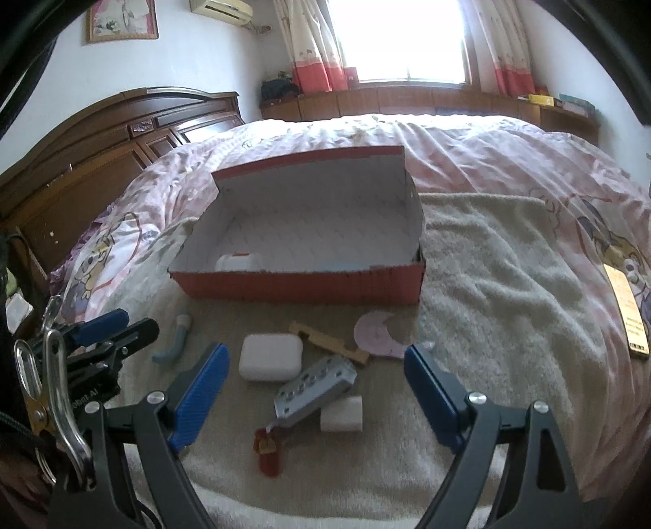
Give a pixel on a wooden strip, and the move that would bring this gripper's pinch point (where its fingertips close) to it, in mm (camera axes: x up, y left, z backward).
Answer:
(329, 341), offset (-16, -11, -74)

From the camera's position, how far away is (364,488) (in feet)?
0.41

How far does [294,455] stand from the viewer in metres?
0.15

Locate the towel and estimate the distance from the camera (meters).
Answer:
(488, 285), 0.206 meters

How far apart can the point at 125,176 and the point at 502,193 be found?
1269 mm

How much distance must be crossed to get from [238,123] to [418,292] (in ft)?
6.58

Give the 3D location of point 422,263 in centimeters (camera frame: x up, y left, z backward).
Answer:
(1.2, -8.4, -18.1)

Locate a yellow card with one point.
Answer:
(628,313)

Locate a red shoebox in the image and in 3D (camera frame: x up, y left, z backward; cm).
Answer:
[301, 285], at (-0.6, 1.2, -22.1)

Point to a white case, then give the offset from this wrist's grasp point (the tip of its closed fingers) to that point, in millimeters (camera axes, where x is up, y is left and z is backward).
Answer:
[269, 357], offset (-29, 39, -67)

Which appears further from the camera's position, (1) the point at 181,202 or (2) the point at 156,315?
(1) the point at 181,202

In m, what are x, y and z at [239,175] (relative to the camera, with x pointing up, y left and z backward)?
(0.149, 0.108, -0.328)

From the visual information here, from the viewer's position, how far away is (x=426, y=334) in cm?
19.5

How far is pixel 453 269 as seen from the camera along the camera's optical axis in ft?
0.76

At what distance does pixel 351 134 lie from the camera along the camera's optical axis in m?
0.53

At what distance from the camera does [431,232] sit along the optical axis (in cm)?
27.3

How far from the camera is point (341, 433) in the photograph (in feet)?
0.52

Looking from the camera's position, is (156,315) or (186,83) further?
(186,83)

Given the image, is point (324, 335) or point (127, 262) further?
point (127, 262)

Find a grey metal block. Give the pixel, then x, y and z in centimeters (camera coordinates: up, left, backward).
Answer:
(313,386), at (-7.7, 0.1, -16.6)

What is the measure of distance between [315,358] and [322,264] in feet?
0.35

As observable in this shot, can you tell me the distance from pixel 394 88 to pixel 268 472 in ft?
8.36

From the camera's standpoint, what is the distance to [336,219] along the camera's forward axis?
0.32m
